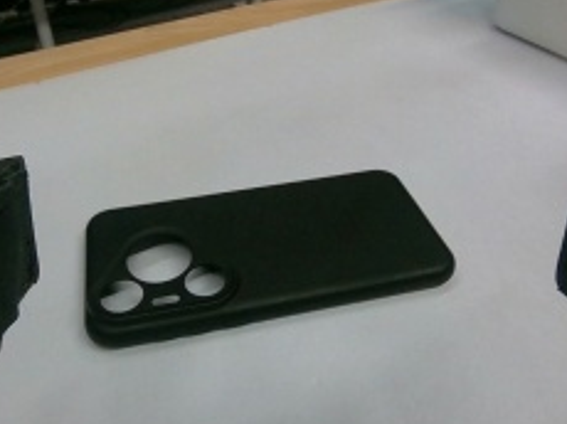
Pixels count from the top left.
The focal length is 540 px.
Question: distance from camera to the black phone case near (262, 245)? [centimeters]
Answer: The camera is 24.8 cm from the black phone case near (262, 245).

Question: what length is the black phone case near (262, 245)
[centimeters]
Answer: 16.1 cm end to end.

